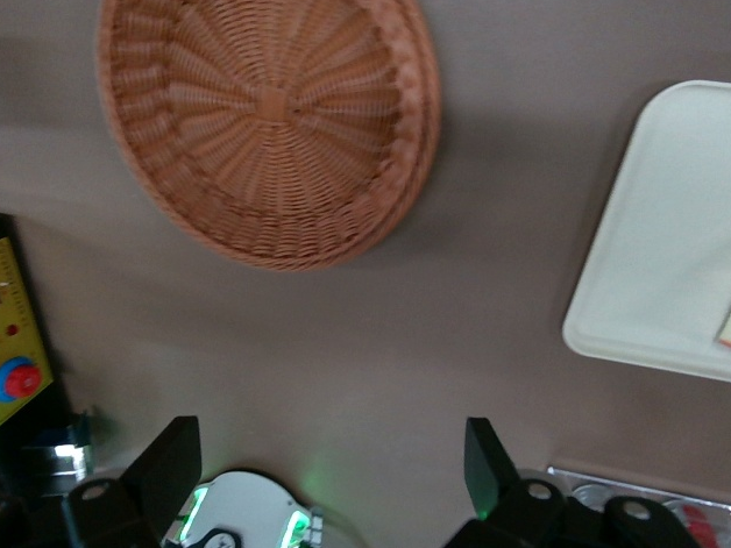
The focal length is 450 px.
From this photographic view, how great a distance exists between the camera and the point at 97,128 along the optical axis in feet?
1.54

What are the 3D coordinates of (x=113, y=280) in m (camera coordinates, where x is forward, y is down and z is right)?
(0.562, 0.009, -0.314)

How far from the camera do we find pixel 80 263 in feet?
1.84

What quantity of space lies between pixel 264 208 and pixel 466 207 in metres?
0.20

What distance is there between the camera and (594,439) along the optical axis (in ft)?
1.72

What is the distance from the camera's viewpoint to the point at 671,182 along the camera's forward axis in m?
0.38

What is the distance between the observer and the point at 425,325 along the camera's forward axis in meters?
0.50

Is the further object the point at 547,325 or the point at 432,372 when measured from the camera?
the point at 432,372

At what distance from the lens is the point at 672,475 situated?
526mm

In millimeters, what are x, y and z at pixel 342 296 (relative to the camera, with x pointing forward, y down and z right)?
(504, 25, -25)

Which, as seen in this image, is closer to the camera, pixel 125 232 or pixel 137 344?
pixel 125 232

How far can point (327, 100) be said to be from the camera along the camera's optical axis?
0.40m

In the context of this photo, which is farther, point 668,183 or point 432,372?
point 432,372

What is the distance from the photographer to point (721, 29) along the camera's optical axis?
1.076 ft

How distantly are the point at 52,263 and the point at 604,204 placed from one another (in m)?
0.63

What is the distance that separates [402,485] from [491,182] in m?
0.45

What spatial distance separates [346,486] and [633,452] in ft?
1.26

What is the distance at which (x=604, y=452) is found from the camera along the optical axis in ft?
1.74

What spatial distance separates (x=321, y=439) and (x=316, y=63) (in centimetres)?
47.0

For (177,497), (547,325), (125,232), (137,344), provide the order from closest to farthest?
(177,497)
(547,325)
(125,232)
(137,344)

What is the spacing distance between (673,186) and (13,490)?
87.0cm

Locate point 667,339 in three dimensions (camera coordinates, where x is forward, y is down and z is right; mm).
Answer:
(446, 65, 303)

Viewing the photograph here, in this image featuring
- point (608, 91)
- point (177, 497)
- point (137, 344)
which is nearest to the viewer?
point (177, 497)
